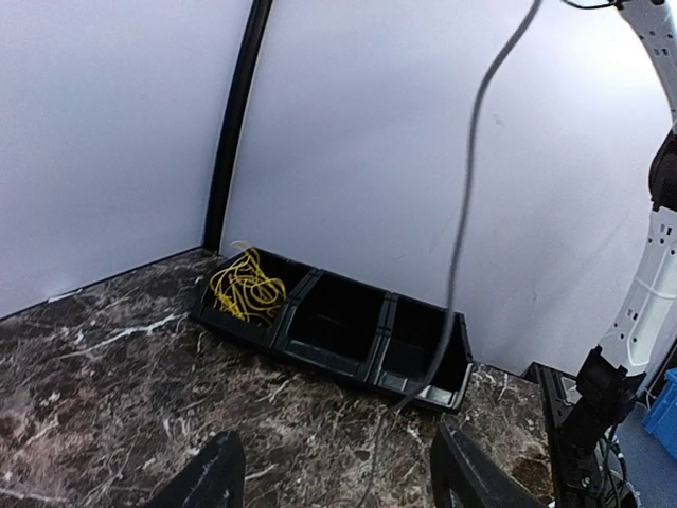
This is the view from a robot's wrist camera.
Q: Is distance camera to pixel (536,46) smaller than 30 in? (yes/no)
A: yes
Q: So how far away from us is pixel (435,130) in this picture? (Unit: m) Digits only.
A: 0.588
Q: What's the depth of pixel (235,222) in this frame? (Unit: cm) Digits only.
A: 78.0
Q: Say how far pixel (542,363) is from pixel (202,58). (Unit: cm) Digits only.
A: 86.3
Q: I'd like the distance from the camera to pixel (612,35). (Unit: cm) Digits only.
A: 42.3
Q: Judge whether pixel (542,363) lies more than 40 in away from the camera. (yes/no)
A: no
